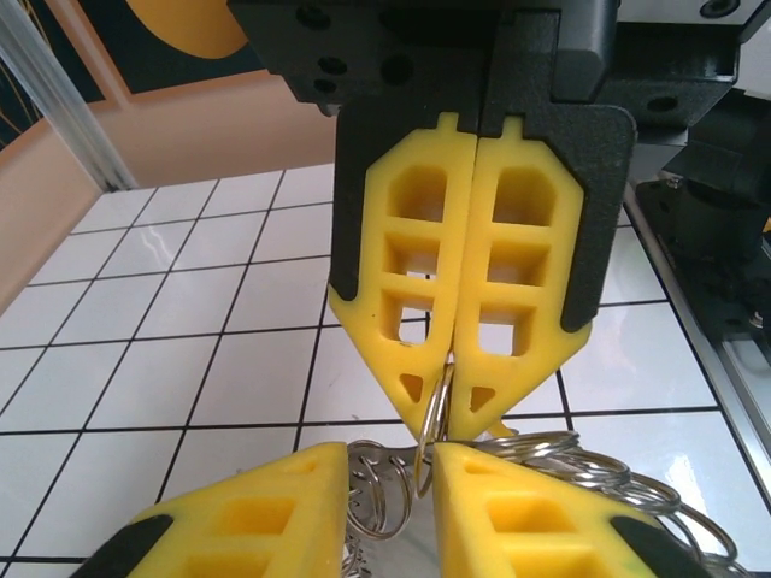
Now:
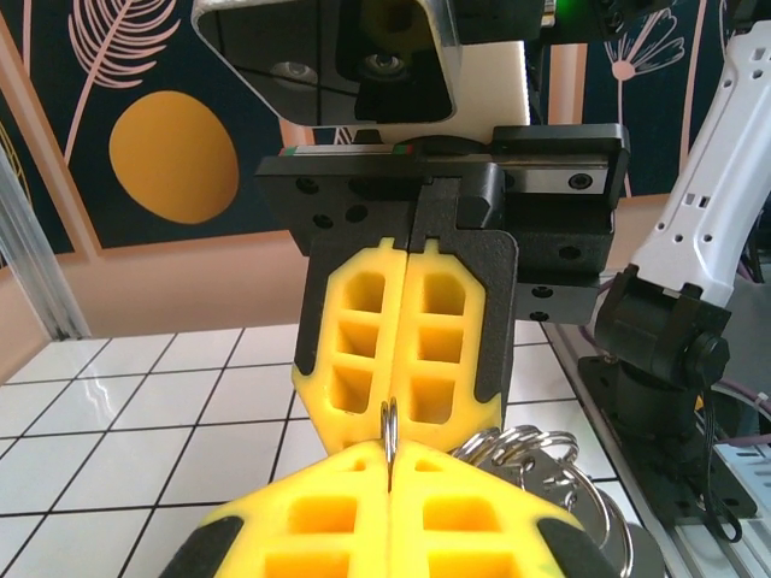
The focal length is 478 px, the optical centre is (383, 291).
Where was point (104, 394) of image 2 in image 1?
[159, 240]
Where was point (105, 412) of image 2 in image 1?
[163, 256]
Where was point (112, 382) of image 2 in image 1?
[165, 228]
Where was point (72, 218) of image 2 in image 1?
[95, 61]
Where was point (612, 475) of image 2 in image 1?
[662, 297]
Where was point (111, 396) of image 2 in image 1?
[166, 242]
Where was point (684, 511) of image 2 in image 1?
[734, 327]
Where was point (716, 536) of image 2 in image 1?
[763, 350]
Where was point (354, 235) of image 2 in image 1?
moved
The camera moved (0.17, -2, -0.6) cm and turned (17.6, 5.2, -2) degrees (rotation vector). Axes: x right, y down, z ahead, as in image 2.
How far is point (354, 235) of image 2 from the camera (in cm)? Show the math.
In image 1: it moved, so can't triangulate
Estimated depth ~ 12.4 cm
